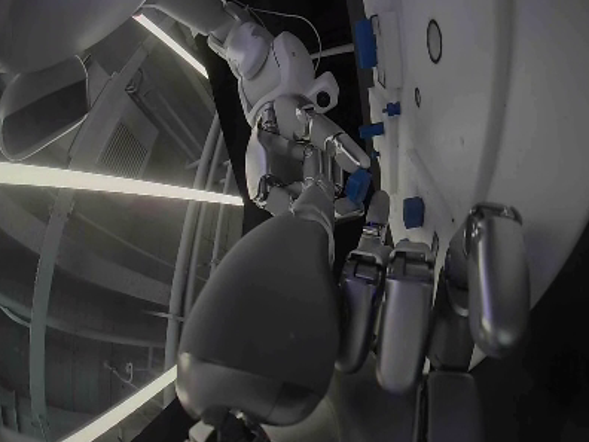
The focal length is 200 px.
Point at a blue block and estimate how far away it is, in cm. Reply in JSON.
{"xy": [366, 48], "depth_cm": 23.9}
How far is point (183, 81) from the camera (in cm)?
238.0
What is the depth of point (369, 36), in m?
0.229
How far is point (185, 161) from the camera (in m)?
2.583
